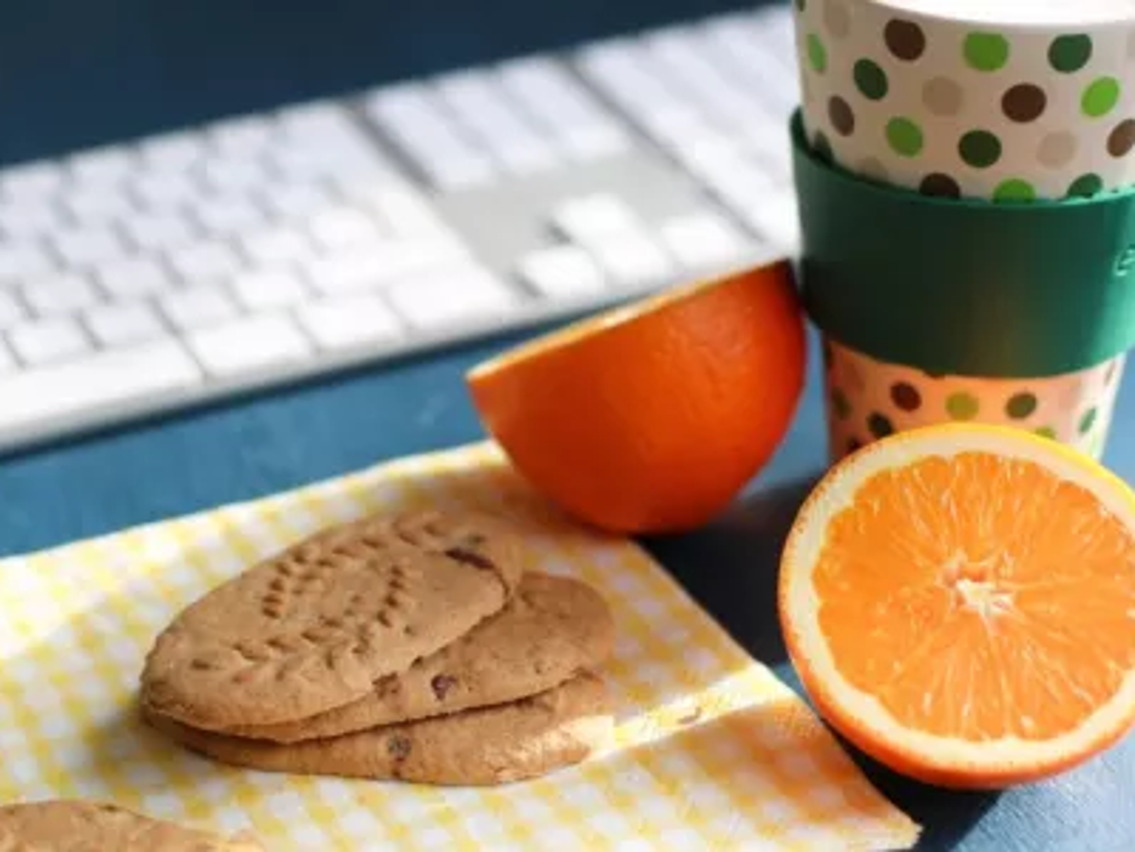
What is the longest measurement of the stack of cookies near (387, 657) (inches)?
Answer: Approx. 3 in
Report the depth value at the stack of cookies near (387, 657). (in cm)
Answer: Approx. 65 cm
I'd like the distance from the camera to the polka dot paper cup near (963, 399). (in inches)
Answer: Approx. 28 in
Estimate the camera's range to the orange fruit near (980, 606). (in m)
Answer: Approx. 0.64 m
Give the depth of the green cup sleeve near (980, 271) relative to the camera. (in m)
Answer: Approx. 0.68 m
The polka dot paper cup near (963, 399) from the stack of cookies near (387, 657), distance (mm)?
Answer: Approx. 132 mm
